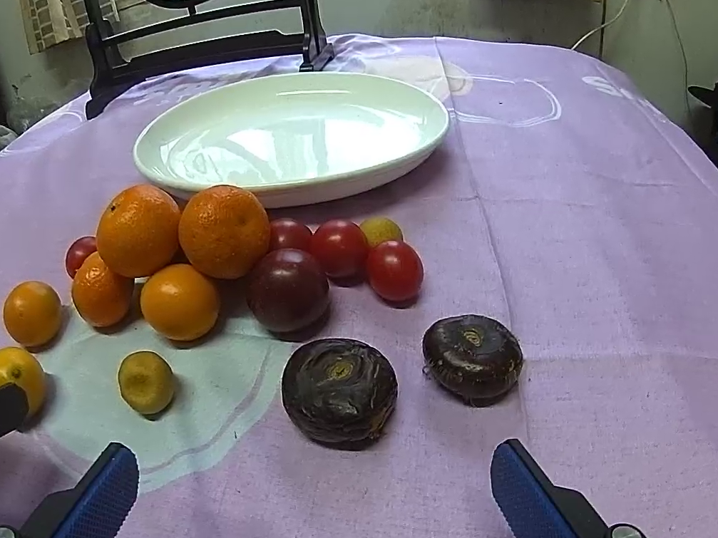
Edge to edge, how wide is the dark wrinkled fruit?
(A) 44 mm (B) 76 mm
A

For this image, determine the depth of the plate.
(A) 599 mm (B) 359 mm
B

Taking depth into account, what's the distance between the dark wrinkled fruit located at (339,390) and the plate located at (294,134)?
(A) 151 mm (B) 277 mm (C) 83 mm
B

